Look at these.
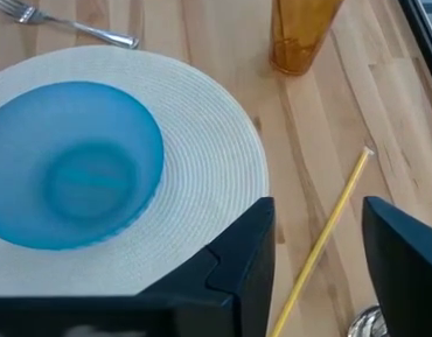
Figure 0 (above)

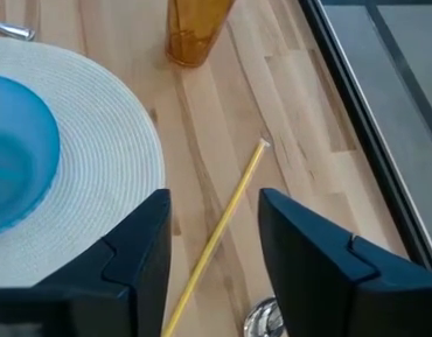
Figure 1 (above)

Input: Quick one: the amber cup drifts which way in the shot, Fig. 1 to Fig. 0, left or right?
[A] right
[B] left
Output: [A] right
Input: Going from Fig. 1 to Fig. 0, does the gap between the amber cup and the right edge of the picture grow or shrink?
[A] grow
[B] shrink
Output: [B] shrink
